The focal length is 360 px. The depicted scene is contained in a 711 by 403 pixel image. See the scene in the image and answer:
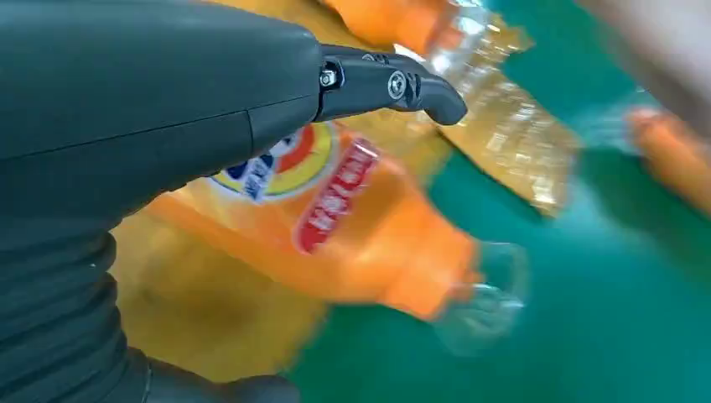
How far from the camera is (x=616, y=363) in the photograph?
0.184m

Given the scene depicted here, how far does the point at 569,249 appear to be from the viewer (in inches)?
8.39

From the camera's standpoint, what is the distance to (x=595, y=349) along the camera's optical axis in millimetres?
185

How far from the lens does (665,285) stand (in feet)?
0.707

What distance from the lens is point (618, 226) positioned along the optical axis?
230 millimetres

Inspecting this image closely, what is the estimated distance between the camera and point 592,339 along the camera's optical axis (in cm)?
18.7

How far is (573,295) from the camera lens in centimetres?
19.9

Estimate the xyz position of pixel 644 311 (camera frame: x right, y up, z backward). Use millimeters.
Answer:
(161, -62, -203)

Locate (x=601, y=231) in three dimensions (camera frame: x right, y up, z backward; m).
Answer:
(0.151, -0.017, -0.225)

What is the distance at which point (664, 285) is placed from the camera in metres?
0.215

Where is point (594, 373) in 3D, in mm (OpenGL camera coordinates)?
(116, -85, -178)

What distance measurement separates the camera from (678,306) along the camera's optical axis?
21.0 cm
